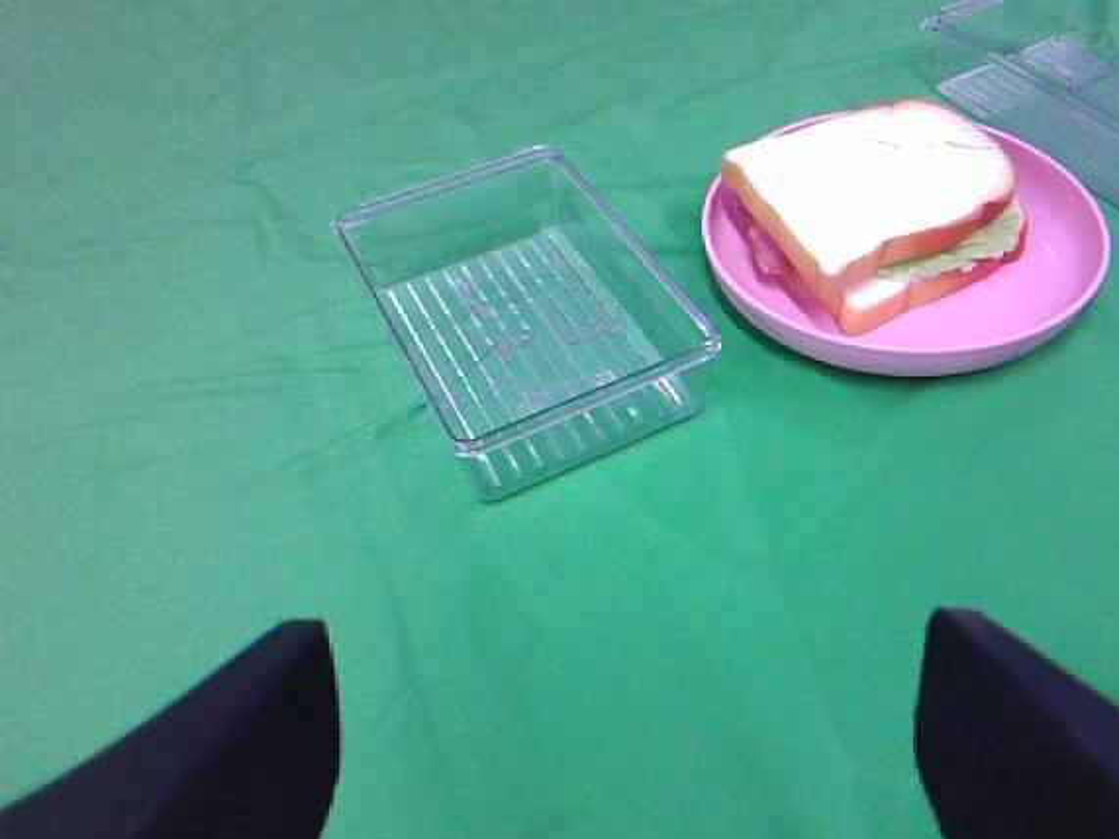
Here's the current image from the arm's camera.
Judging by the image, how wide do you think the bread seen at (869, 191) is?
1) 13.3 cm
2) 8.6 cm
1)
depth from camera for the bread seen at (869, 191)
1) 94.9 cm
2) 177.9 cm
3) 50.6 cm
3)
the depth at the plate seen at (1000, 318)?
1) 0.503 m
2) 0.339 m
1)
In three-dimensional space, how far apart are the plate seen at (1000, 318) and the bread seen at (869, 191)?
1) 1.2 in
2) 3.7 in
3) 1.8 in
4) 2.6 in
2)
